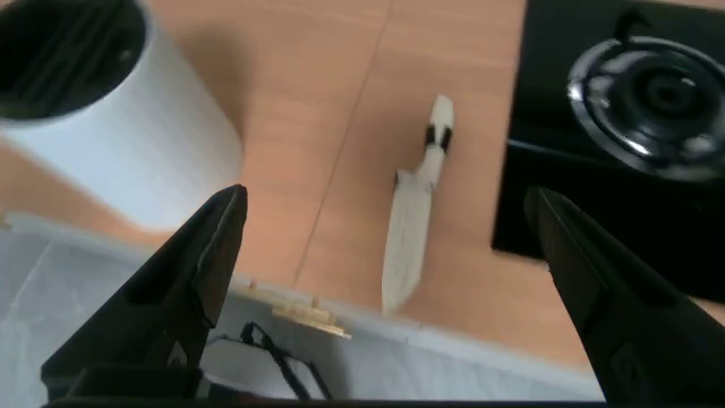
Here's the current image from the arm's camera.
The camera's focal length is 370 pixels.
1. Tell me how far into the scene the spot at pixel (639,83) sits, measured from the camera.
49.5 cm
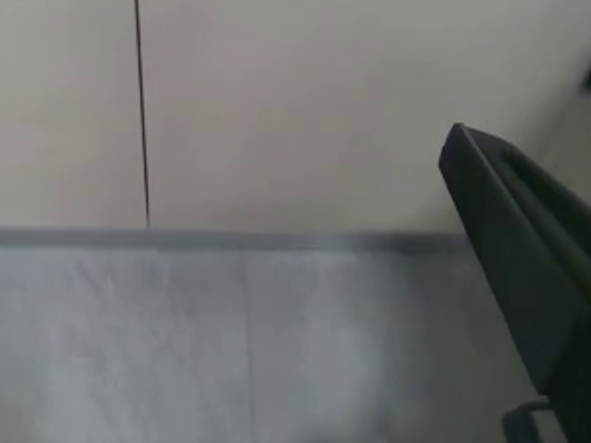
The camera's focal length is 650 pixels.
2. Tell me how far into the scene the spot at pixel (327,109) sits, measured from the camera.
65.1 cm
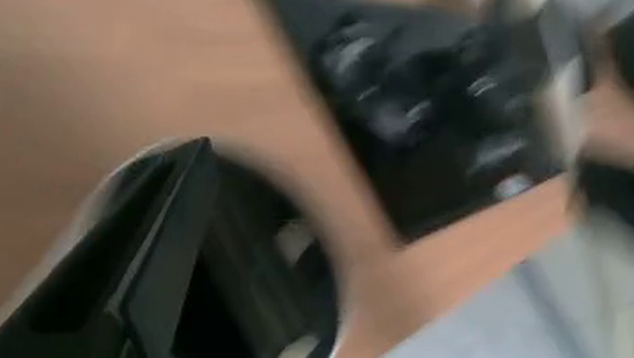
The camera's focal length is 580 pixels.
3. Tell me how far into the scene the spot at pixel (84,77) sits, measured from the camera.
45.9 cm
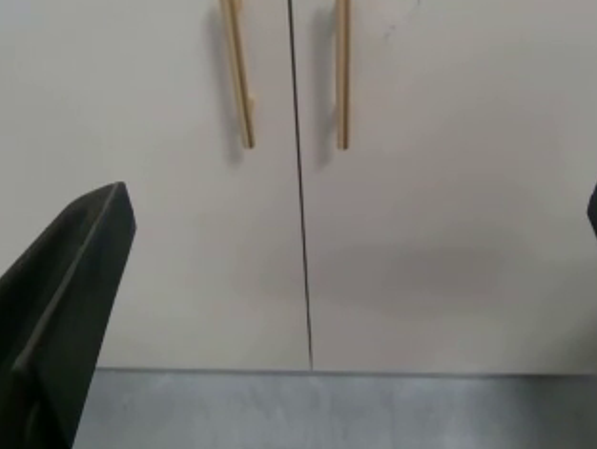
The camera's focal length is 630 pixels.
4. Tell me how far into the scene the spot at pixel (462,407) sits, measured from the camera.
100.2 cm
